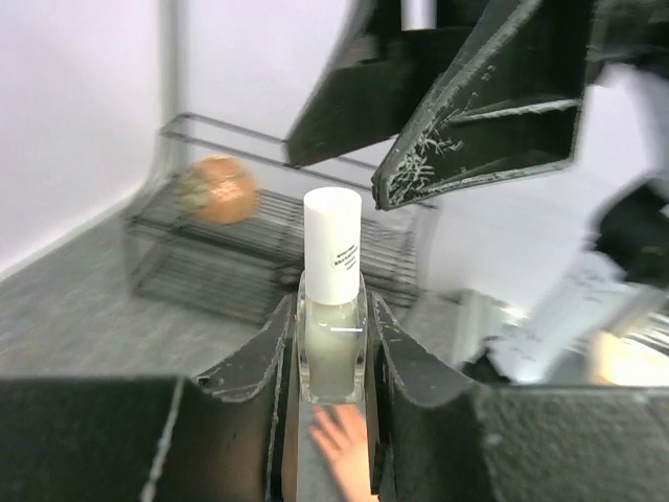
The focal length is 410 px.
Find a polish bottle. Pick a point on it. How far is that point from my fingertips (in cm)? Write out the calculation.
Where the fingertips would meet: pixel (335, 303), depth ≈ 14.9 cm
Polish bottle: pixel (330, 297), depth ≈ 11.6 cm
Forward = object depth − fingertip depth = 11.6 − 14.9 = -3.3 cm
Right of the fingertips ≈ -0.1 cm
Down from the fingertips ≈ -0.6 cm
Total distance = √(forward² + right² + down²) = √((-3.3)² + (-0.1)² + (-0.6)²) = 3.4 cm
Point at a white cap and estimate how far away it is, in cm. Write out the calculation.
Pixel: (332, 208)
Opposite edges: (332, 187), (332, 304)
Span in the image = 304 − 187 = 117 px
Physical span ≈ 3.3 cm
Depth = focal length × physical span ÷ span in the image = 410 × 3.3 ÷ 117 = 11.6 cm
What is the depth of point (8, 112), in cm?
57.7
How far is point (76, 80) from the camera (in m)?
0.655
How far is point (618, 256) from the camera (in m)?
0.430
